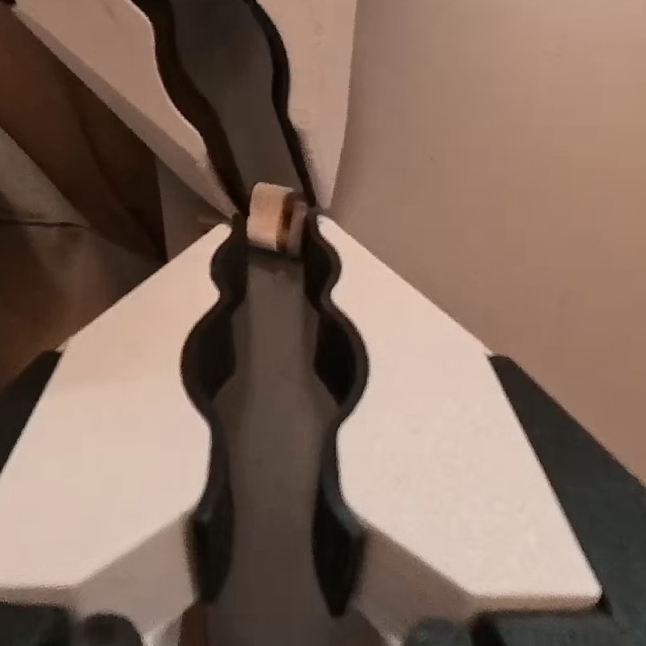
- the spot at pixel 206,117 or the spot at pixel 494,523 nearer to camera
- The spot at pixel 494,523.
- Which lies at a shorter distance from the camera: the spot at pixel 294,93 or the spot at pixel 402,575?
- The spot at pixel 402,575.
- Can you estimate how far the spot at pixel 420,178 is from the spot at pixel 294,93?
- 1.6 in.
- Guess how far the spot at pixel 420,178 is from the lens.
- 5.9 in.
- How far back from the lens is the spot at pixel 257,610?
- 5.9 in.
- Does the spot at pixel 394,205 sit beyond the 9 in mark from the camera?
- No.
